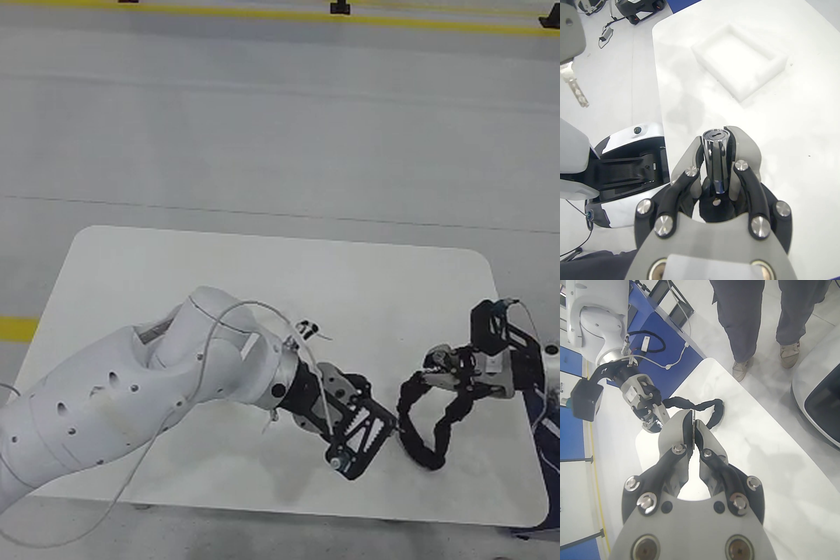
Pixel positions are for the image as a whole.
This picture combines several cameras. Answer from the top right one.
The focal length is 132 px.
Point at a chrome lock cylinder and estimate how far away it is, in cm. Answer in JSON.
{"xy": [713, 157], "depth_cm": 10.3}
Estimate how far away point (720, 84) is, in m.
0.394
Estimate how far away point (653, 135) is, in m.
0.771
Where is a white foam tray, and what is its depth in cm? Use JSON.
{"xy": [739, 61], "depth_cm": 38.5}
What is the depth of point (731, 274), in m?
0.043
